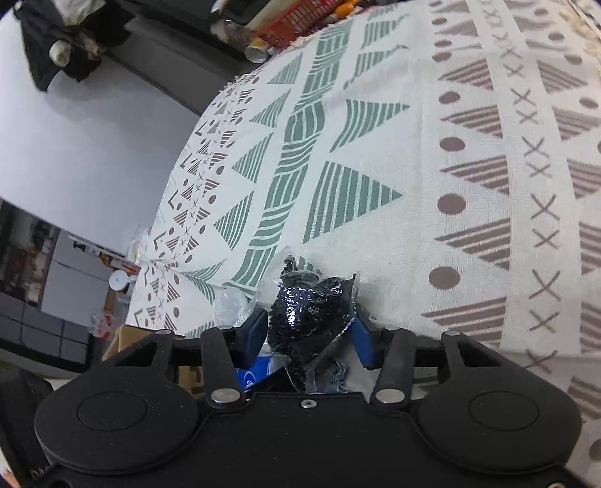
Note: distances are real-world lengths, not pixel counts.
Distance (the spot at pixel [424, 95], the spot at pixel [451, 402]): 21.7 cm.
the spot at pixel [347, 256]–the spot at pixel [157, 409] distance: 15.3 cm.
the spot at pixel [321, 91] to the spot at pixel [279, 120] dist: 6.6 cm.
